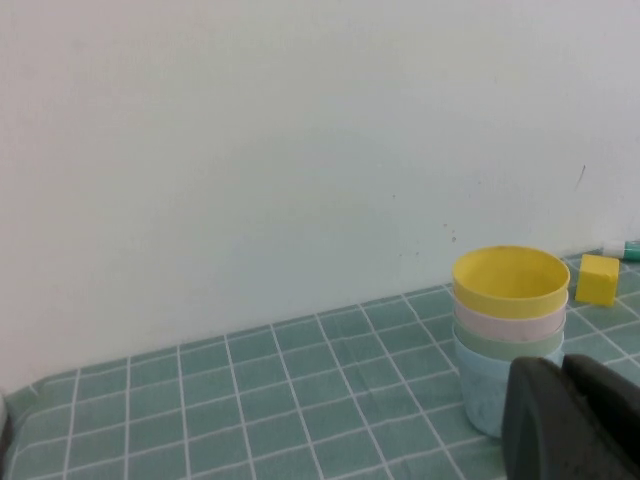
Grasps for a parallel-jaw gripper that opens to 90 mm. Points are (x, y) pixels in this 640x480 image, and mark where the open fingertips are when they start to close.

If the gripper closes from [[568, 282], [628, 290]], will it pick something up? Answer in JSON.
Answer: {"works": true}

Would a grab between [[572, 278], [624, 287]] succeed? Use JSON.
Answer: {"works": true}

